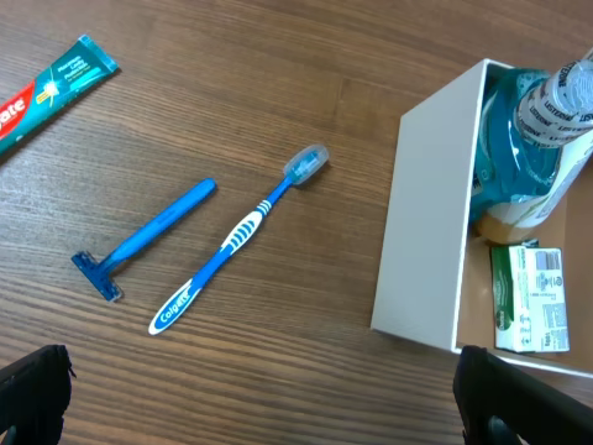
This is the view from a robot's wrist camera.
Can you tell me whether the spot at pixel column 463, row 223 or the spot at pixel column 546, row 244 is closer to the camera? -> The spot at pixel column 463, row 223.
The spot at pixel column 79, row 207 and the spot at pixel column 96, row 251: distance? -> 1.4 inches.
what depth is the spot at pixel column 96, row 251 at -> 10.9 inches.
